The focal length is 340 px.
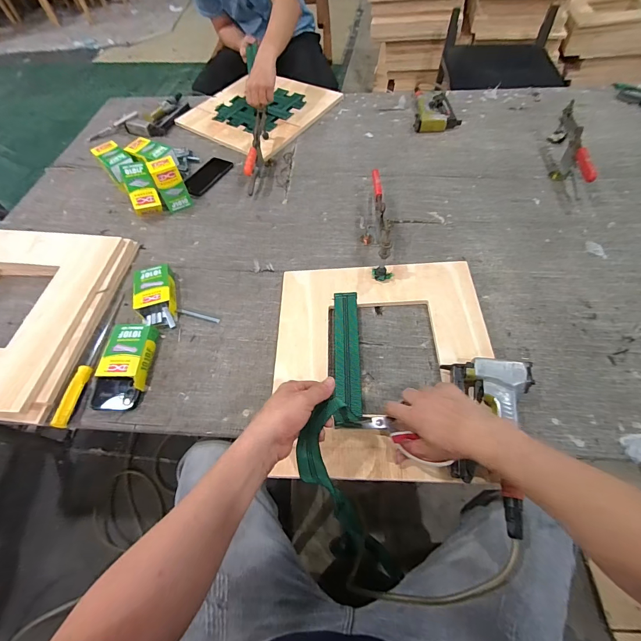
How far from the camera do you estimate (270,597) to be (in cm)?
45.7

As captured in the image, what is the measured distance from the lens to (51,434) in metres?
1.130

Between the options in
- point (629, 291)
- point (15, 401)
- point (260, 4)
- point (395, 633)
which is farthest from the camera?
point (260, 4)

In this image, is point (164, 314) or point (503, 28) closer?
point (164, 314)

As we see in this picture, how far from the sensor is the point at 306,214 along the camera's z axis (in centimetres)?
87.7

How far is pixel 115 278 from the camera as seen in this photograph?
0.773m

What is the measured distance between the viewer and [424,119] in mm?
1001

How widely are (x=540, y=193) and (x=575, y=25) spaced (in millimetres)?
1446

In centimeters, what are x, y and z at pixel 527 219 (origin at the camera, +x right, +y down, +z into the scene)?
(50.2, -24.6, 80.5)

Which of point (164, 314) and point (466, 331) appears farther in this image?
point (164, 314)

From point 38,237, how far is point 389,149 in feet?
3.110

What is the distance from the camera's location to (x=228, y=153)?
41.16 inches

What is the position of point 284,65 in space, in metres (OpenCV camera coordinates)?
(-0.145, -1.032, 1.357)

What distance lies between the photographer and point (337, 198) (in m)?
0.897

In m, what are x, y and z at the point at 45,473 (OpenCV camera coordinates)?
(-0.869, 0.482, 1.104)

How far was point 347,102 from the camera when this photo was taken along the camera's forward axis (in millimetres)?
1172

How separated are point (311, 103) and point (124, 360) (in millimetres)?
1022

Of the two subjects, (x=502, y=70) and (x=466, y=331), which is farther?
(x=502, y=70)

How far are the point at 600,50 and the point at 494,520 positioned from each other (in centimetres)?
225.2

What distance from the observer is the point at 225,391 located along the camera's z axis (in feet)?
2.070

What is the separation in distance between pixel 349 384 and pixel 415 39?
77.59 inches

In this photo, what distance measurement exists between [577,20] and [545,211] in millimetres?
1589

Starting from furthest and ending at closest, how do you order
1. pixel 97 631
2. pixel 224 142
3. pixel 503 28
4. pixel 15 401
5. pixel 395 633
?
pixel 503 28
pixel 224 142
pixel 15 401
pixel 395 633
pixel 97 631
